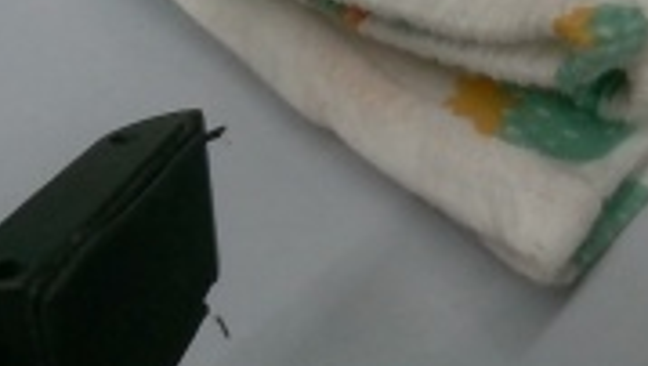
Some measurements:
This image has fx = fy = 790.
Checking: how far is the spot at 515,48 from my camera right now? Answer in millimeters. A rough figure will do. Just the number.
119
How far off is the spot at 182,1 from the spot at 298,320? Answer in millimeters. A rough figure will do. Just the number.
67
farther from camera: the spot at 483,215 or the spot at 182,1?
spot at 182,1
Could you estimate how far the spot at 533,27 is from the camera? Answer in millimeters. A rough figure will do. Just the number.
114
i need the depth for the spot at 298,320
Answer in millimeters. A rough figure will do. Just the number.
132
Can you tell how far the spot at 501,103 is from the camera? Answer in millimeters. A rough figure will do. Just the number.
131
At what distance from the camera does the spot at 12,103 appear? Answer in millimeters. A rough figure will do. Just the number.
162
